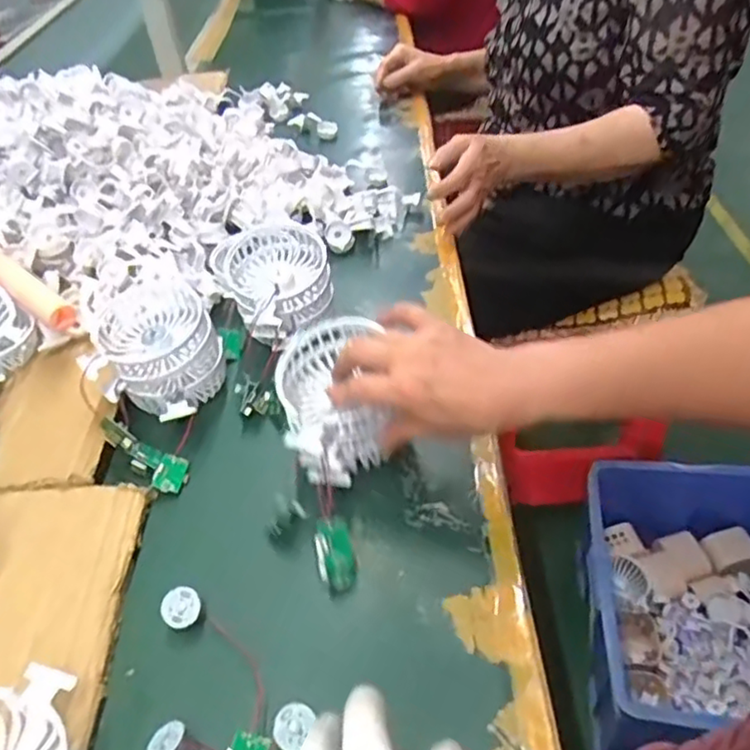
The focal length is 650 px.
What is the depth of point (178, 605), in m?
0.39
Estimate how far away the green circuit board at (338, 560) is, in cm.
41.4
